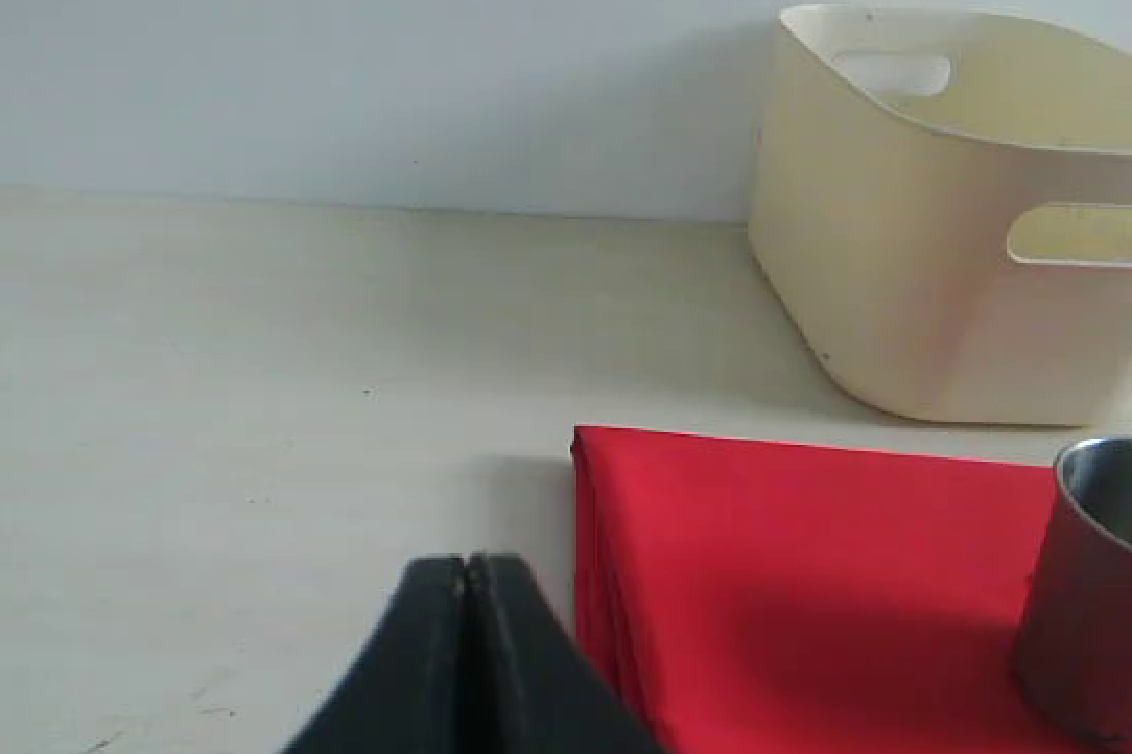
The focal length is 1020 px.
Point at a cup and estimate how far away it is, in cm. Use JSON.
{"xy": [1074, 638], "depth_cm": 30.6}
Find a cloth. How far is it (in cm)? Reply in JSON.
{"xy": [800, 610], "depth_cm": 35.1}
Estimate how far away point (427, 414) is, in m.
0.48
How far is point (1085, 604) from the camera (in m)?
0.30
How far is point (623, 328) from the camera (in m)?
0.56
